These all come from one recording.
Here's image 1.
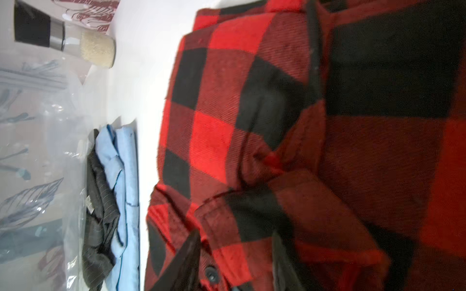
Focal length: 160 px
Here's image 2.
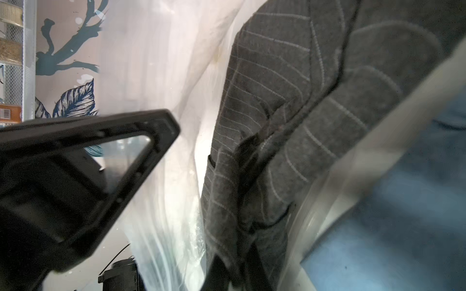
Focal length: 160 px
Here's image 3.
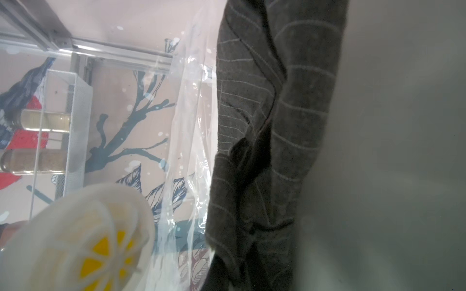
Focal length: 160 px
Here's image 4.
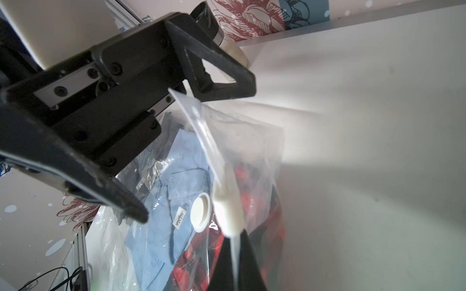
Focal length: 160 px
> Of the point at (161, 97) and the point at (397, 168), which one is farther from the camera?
the point at (397, 168)
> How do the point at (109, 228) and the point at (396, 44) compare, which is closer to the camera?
the point at (396, 44)
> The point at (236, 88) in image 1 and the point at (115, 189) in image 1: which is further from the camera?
the point at (115, 189) in image 1
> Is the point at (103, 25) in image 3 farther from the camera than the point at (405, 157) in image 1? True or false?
true
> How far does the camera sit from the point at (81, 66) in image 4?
3.8 in
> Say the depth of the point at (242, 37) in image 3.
3.0 in
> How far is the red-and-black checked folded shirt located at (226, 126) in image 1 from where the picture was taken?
3.7 in
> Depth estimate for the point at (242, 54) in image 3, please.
3.2 in
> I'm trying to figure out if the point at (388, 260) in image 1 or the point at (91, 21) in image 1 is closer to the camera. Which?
the point at (388, 260) in image 1
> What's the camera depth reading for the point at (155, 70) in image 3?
20.3 in
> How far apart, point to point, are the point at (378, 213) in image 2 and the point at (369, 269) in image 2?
1.3 in
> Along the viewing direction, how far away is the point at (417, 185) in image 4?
5.9 in
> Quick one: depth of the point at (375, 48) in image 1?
3.0 in
